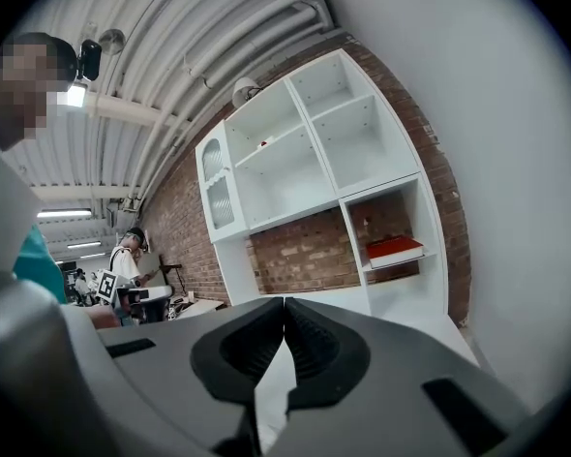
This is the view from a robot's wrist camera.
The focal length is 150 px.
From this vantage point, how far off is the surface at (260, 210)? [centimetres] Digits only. 77.0
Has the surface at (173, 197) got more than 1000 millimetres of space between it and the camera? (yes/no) yes
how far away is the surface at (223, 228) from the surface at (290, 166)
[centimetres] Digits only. 50.2
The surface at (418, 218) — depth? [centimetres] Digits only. 44.0
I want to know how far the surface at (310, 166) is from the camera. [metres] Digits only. 0.741
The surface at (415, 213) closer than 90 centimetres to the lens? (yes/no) yes
